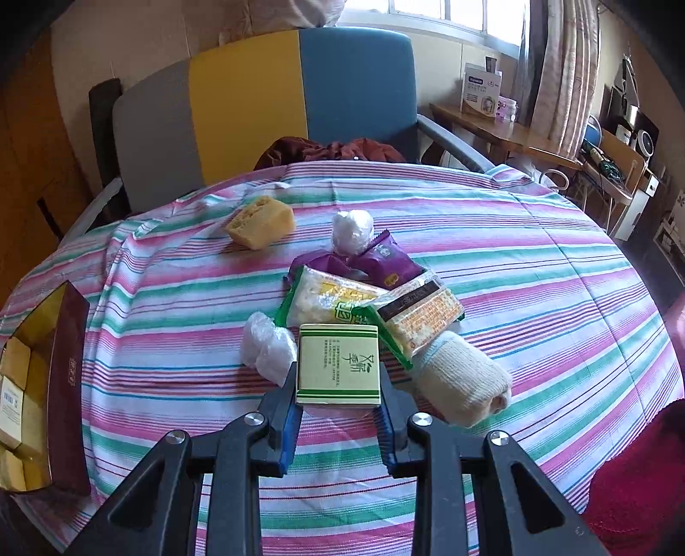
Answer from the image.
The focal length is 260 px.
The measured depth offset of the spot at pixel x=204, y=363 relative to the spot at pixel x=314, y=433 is 3 cm.
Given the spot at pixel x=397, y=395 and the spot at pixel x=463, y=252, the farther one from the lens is the spot at pixel x=463, y=252.
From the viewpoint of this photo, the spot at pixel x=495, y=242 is 30 cm away.
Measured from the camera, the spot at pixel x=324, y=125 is 71 cm away.
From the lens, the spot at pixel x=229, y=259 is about 29 cm away.
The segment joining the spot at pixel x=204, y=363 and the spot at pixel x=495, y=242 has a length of 37 cm.
